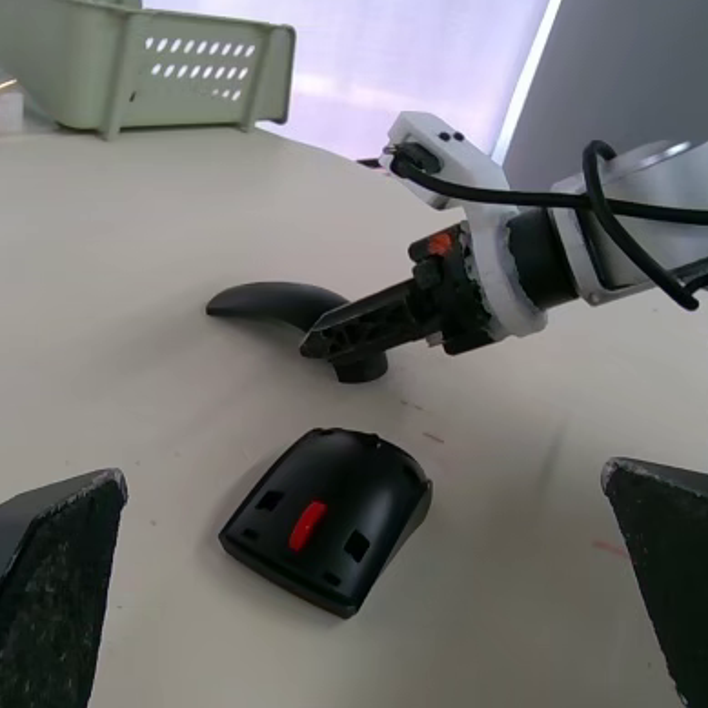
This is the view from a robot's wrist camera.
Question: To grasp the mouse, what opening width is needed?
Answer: Roughly 0.056 m.

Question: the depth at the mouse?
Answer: About 0.252 m from the camera.

